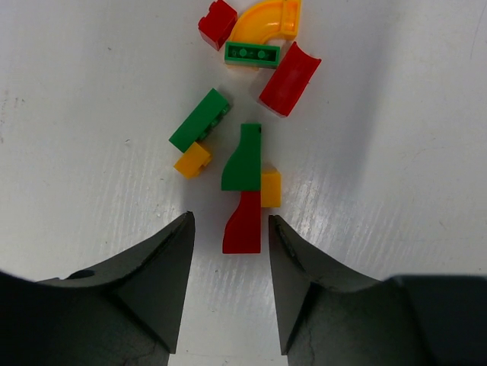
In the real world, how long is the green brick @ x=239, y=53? 24 millimetres
